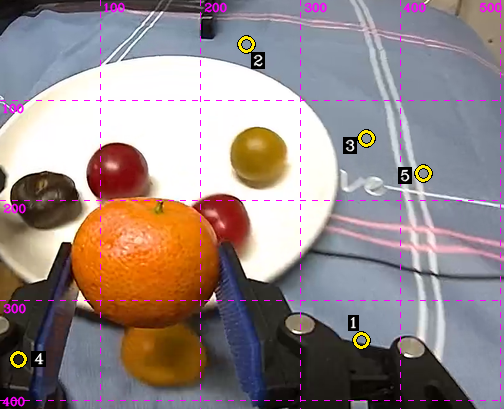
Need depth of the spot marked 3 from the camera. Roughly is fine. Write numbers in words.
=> thirty-two centimetres
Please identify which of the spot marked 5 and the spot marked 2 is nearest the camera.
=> the spot marked 5
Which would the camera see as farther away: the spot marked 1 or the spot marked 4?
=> the spot marked 1
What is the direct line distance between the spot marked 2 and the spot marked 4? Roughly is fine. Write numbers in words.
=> forty-four centimetres
